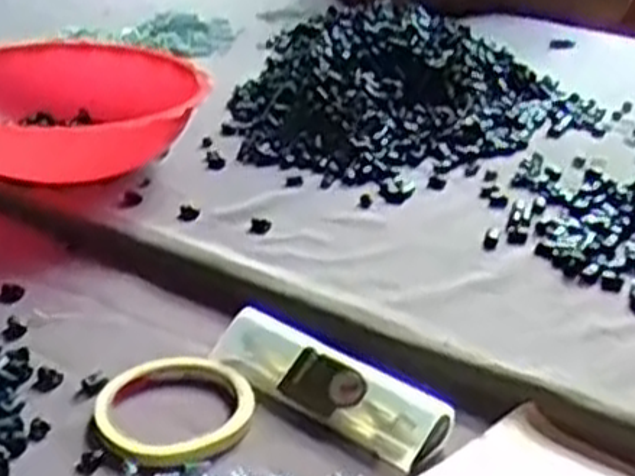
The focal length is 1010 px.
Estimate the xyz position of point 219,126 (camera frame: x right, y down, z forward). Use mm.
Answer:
(-97, -110, 994)

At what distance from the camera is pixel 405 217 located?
83.6cm

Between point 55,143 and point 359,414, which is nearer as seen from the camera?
point 359,414

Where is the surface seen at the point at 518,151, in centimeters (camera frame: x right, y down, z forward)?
(19.3, -8.4, 98.9)

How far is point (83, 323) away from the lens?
27.16 inches

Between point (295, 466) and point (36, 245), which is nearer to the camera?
point (295, 466)

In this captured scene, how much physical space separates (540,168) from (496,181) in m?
0.052

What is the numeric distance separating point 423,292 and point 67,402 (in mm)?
264

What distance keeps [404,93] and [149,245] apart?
15.98 inches

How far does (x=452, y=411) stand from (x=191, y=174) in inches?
15.79

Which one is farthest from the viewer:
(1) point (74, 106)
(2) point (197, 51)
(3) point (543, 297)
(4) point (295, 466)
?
(2) point (197, 51)

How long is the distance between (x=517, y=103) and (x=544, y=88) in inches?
3.00

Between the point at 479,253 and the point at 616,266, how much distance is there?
3.94 inches

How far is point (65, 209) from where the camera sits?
31.93 inches

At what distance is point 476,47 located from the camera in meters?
1.190

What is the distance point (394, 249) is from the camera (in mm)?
784

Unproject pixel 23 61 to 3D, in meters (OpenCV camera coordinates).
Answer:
(-0.277, -0.167, 0.946)

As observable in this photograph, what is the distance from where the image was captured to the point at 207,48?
129.4 cm

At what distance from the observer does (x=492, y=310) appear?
2.245 ft

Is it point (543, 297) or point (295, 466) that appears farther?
point (543, 297)

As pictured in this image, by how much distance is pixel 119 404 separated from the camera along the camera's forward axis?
60.3 centimetres

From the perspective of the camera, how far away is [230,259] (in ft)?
2.397

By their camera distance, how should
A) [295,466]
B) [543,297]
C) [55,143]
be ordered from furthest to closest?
1. [55,143]
2. [543,297]
3. [295,466]
